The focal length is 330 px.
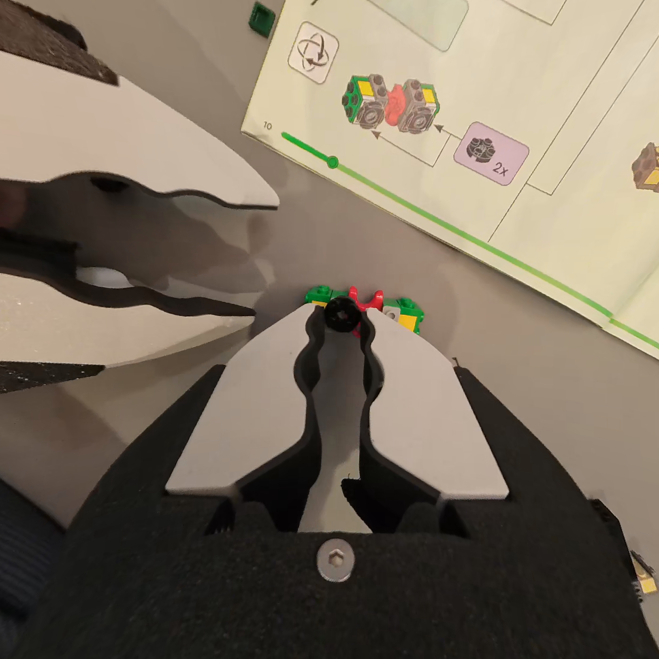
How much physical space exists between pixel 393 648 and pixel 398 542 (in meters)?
0.01

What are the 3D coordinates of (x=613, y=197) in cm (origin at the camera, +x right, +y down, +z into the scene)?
(11.3, -5.2, 12.7)

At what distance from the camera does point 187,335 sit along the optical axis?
0.12 metres

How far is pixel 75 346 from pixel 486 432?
119 millimetres

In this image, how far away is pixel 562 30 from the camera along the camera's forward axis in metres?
0.12

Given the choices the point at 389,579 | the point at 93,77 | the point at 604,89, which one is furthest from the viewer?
the point at 604,89

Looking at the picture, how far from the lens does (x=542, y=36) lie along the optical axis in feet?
0.40

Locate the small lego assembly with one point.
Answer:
(403, 314)

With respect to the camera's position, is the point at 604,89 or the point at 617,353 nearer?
the point at 604,89

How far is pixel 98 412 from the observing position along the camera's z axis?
0.19 metres

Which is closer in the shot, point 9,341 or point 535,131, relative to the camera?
point 9,341

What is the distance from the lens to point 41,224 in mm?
159

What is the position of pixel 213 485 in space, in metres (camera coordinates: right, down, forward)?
(-0.022, 0.031, 0.064)

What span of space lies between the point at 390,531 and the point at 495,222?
0.19 metres

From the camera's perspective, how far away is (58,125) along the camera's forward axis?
0.274ft

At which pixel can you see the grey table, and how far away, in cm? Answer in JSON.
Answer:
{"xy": [540, 367], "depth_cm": 16.7}

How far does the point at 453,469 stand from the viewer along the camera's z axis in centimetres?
6.6

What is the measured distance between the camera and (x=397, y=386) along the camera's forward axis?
0.285 feet

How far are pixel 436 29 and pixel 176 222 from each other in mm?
133
